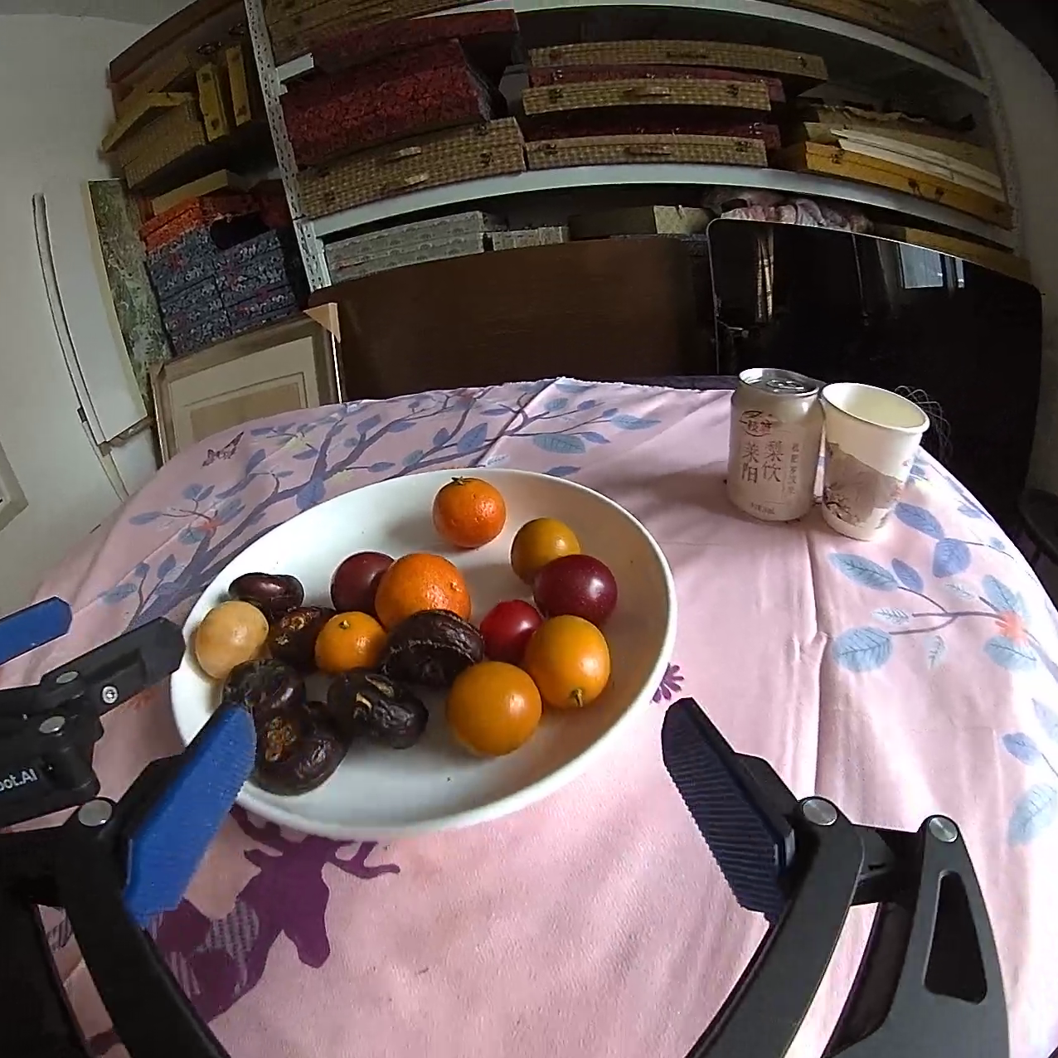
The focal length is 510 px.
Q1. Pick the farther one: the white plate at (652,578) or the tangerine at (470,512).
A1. tangerine

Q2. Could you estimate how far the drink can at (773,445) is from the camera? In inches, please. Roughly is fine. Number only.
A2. 10

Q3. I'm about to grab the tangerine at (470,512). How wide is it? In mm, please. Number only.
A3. 45

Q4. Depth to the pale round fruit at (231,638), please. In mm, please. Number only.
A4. 232

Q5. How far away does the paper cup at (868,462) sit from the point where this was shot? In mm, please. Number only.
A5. 221

